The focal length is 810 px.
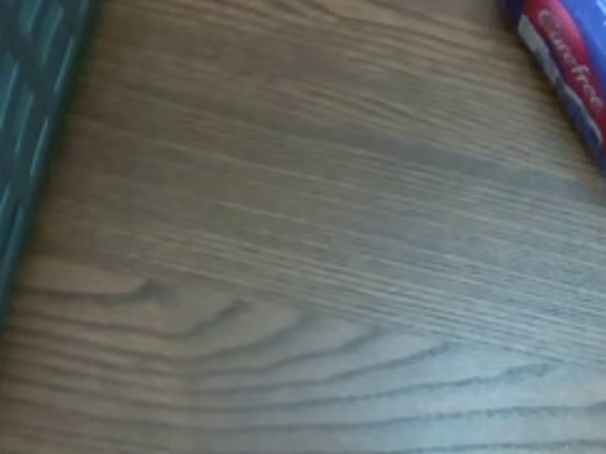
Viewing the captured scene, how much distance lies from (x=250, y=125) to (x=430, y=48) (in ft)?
0.315

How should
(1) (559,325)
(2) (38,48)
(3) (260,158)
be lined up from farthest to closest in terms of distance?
(3) (260,158) → (1) (559,325) → (2) (38,48)

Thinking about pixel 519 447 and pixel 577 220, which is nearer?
pixel 519 447

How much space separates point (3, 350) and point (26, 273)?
1.33 inches

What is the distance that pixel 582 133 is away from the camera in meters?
0.379

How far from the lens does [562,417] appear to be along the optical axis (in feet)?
1.141

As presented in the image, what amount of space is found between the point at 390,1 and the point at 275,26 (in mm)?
58

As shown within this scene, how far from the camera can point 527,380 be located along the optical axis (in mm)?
354

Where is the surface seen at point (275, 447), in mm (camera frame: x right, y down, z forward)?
(-11, 95, 352)

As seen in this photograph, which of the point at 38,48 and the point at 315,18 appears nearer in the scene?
the point at 38,48

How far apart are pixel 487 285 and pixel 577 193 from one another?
6.6cm

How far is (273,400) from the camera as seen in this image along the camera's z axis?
1.176 ft

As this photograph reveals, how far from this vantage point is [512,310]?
0.364 meters

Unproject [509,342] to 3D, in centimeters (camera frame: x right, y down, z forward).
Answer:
(9.4, 5.3, 35.9)

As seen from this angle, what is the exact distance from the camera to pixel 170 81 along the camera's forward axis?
406mm

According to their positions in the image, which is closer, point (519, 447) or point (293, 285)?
point (519, 447)

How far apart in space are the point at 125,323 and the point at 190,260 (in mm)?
38

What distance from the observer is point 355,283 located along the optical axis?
37.2 cm

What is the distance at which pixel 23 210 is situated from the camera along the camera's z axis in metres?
0.359

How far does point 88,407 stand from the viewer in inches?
14.26

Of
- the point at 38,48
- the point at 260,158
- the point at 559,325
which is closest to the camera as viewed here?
the point at 38,48

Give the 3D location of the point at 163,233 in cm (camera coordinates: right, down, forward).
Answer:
(-5.9, 0.4, 38.3)

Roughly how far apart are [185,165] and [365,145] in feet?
0.268
